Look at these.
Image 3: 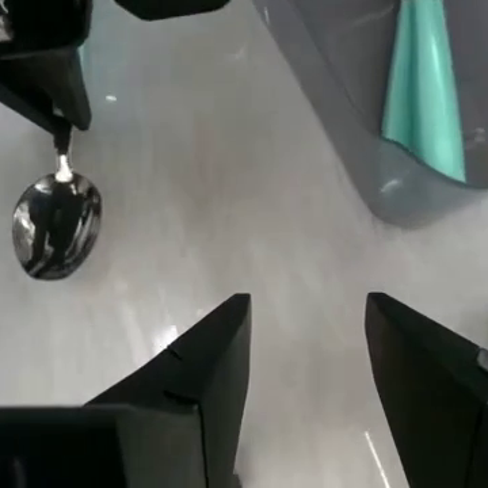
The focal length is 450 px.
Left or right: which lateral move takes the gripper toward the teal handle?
right
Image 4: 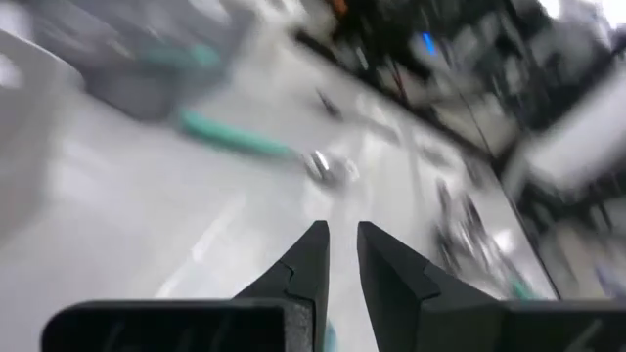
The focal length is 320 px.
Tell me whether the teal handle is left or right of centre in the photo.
left
